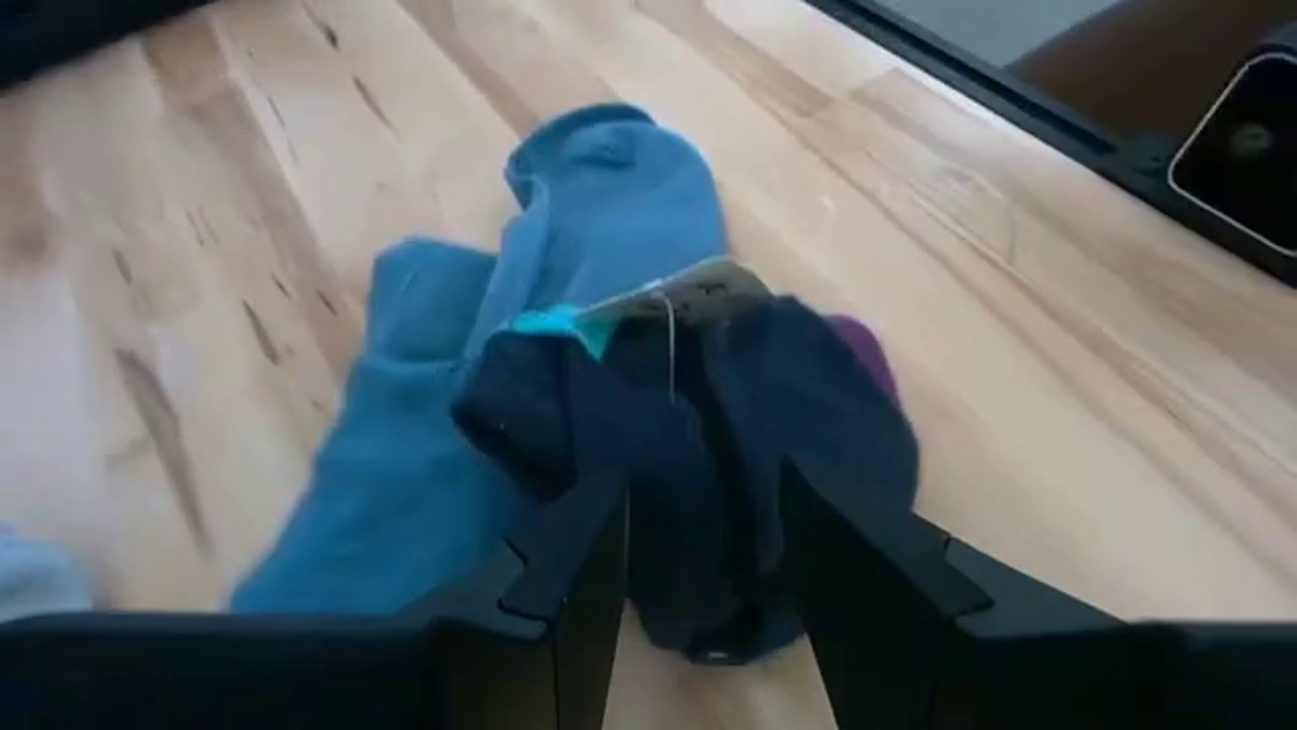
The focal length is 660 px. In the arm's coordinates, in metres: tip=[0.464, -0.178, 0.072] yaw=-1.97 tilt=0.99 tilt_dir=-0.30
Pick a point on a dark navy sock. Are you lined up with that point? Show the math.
Dark navy sock: pixel (710, 467)
Spot straight below the gripper: (719, 511)
Offset right in the picture ≈ -0.001 m
Offset up in the picture ≈ 0.007 m
Picture right, in the arm's axes = (cos(yaw), sin(yaw)) = (cos(-1.97), sin(-1.97)) = (-0.389, -0.921)
Picture up, in the arm's axes = (-sin(yaw), cos(yaw)) = (0.921, -0.389)
Move = offset right × picture right + offset up × picture up = -0.001 × (-0.389, -0.921) + 0.007 × (0.921, -0.389) = (0.007, -0.002) m
Target = tip + move = (0.464, -0.178) + (0.007, -0.002) = (0.471, -0.180) m
Distance to move = √(0.007² + (-0.002)²) = 0.007 m
Lined up (within 0.02 m)? 0.007 < 0.02, so yes
